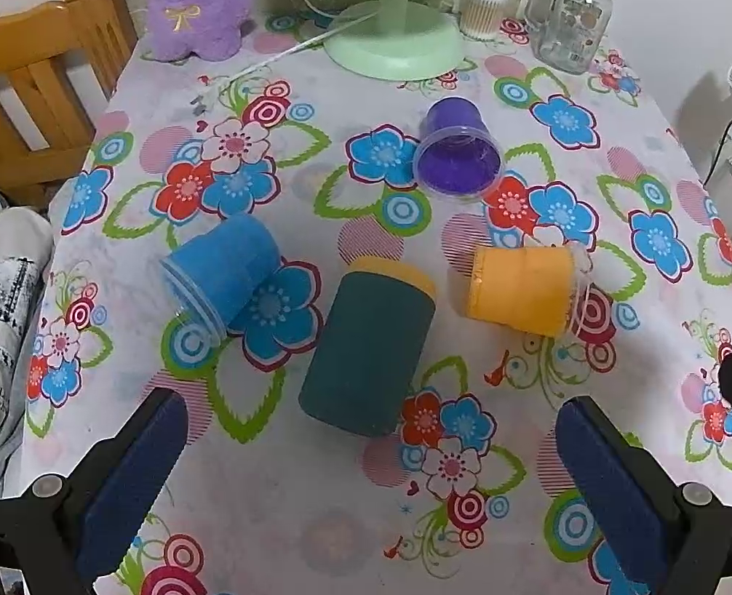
Work out how far the surface at 351,54 is from the camera's viewpoint.
A: 0.69 m
B: 0.46 m
B
The surface at 554,317 is how far from the camera?
A: 0.48 m
B: 0.29 m
B
hey which is further back, the surface at 44,276 or the surface at 57,368
A: the surface at 57,368
B: the surface at 44,276
B
does the surface at 324,479 sit closer to the lens than the surface at 41,268 does
A: No
B: Yes
B
please estimate depth for the surface at 363,540
A: 0.16 m
B: 0.47 m
C: 0.27 m
C
I need the actual distance from the surface at 351,54 to the surface at 44,276, not the on-screen one.
A: 0.51 m
B: 0.24 m
A
